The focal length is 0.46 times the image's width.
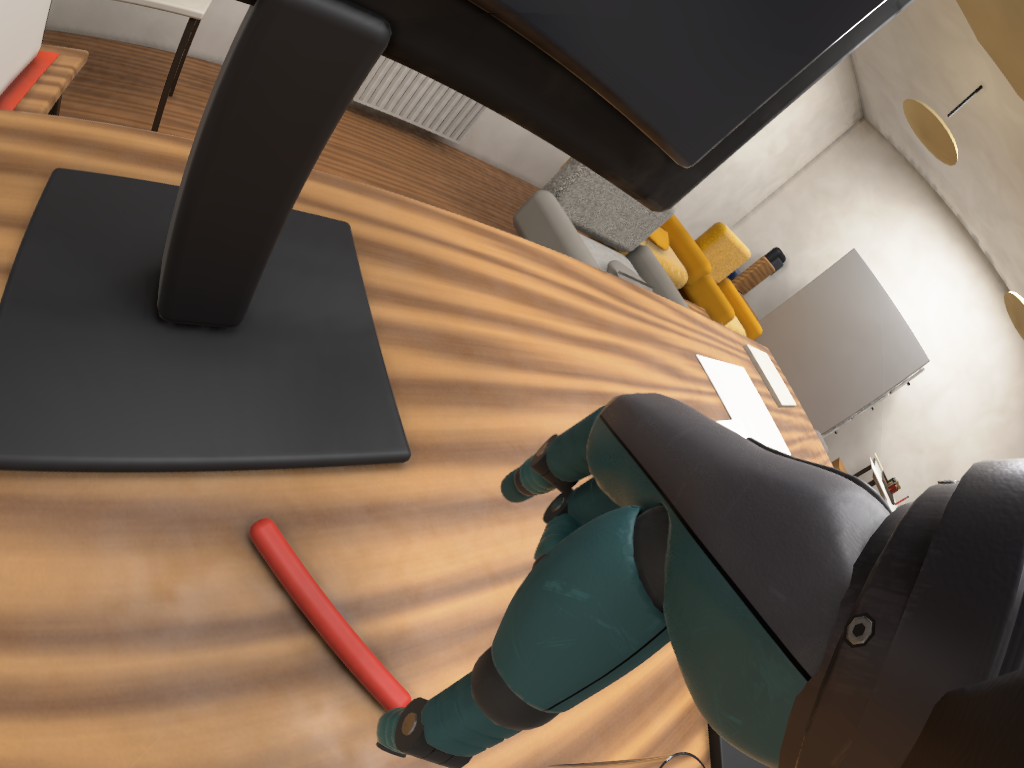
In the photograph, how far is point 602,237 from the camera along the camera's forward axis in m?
1.899

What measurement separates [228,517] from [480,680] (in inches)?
7.65

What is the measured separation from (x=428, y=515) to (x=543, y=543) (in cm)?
17.4

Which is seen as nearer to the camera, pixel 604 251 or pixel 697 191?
pixel 604 251

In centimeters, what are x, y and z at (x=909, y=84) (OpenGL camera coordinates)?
(307.3, 231.5, -218.7)

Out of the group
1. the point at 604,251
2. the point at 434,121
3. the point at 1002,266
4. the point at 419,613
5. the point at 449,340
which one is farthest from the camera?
the point at 1002,266

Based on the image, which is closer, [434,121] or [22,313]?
[22,313]

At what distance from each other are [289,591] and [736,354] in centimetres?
125.7

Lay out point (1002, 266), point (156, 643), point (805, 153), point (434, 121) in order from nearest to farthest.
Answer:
point (156, 643)
point (434, 121)
point (1002, 266)
point (805, 153)

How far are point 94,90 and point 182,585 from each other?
2.071 metres

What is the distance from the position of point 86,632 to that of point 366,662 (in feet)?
0.476

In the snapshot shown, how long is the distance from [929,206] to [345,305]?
5.366 meters

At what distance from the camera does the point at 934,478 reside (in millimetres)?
3122

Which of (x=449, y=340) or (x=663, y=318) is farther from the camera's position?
(x=663, y=318)

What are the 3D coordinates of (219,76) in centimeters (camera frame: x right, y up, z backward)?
(-13.2, 13.9, -15.2)

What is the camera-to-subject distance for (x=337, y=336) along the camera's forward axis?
1.062ft

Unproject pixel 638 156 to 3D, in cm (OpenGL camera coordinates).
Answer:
(8.2, 14.8, -27.5)

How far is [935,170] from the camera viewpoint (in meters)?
2.786

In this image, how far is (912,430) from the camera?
10.916ft

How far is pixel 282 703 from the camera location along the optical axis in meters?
0.178

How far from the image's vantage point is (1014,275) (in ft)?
7.696

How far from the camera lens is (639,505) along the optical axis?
8.9 cm

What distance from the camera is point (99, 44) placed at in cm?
113.2
